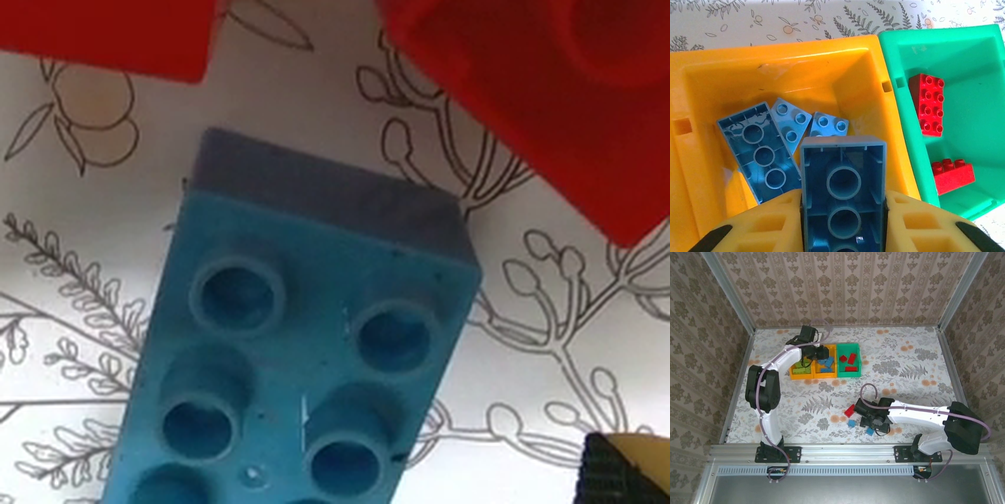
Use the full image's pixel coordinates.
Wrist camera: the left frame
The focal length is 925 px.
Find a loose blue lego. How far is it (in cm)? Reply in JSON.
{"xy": [281, 451], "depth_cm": 10.4}
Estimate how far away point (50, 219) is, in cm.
11.4
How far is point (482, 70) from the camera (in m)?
0.08
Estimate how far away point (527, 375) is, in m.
0.12
